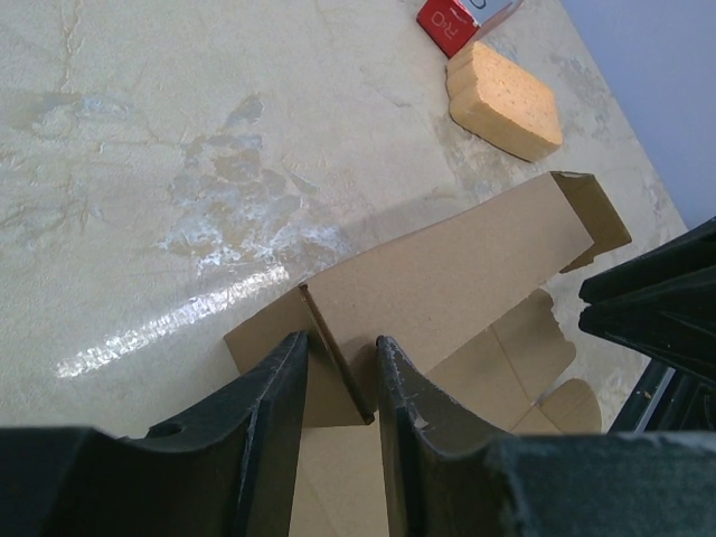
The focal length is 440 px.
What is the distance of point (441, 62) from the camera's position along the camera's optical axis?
0.387 metres

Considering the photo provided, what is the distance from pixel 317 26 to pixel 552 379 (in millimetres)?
315

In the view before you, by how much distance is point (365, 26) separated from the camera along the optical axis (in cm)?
34.5

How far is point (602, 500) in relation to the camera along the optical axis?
0.030 meters

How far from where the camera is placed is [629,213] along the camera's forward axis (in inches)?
19.74

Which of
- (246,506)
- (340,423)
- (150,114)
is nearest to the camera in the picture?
(246,506)

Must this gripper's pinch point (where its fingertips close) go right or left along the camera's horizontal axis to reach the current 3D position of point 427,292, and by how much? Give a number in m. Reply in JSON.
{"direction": "right", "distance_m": 0.032}

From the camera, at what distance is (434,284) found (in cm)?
17.2

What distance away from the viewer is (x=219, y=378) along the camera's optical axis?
20.6 centimetres

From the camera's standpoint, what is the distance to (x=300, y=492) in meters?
0.208

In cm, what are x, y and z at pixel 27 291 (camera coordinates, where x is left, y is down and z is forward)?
(13.8, 0.8, 17.6)

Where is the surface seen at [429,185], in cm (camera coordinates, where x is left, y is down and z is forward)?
(-4.8, -6.5, 32.7)

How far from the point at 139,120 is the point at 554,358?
1.055 feet

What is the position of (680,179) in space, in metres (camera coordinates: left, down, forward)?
(-0.442, -0.130, 0.604)

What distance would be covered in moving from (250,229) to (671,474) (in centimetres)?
22.6

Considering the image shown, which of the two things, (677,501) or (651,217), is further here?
(651,217)

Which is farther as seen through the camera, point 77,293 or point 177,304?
point 177,304

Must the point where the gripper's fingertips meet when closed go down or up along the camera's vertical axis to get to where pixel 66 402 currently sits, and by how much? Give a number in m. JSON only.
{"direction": "down", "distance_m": 0.027}

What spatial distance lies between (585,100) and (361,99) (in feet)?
1.169

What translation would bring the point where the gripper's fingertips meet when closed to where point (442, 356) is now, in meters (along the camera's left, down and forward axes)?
(-0.037, 0.007, 0.014)

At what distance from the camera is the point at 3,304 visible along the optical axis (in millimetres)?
171

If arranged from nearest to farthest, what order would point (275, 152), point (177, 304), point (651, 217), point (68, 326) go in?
point (68, 326), point (177, 304), point (275, 152), point (651, 217)

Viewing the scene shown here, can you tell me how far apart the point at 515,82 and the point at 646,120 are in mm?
351

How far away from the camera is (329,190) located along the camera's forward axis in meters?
0.275

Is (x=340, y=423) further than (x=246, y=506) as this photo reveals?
Yes

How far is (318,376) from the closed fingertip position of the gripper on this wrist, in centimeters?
1.6

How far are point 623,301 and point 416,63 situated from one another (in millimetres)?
258
